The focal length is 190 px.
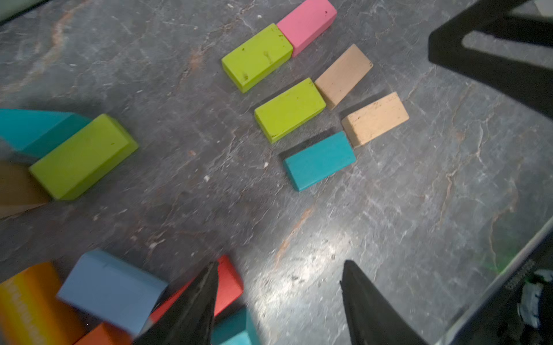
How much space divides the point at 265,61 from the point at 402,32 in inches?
6.65

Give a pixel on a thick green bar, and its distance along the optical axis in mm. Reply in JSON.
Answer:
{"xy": [84, 157], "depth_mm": 141}

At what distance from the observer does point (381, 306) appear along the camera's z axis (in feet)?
0.22

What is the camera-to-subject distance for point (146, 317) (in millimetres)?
135

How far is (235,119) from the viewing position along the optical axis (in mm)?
177

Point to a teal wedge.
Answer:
(29,128)

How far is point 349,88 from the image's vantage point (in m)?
0.18

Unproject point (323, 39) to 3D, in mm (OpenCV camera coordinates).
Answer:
(47, -125, 201)

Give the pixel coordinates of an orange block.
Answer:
(27, 301)

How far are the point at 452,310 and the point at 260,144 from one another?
0.778 ft

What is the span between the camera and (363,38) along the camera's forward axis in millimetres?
209

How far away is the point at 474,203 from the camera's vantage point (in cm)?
20.5

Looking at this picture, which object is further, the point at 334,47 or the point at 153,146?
the point at 334,47

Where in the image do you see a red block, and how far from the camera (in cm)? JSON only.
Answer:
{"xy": [229, 283], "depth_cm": 14.4}

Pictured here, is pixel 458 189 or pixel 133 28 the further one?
pixel 458 189

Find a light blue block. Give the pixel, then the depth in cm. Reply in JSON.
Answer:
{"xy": [110, 289], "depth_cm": 13.3}

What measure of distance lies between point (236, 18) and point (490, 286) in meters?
0.36

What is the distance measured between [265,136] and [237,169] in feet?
0.13

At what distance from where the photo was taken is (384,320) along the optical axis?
0.204 feet

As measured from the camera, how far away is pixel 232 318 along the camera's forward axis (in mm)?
150

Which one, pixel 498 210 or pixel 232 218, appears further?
pixel 498 210

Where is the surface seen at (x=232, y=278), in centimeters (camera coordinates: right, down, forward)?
(-3.5, 7.8, 14.5)
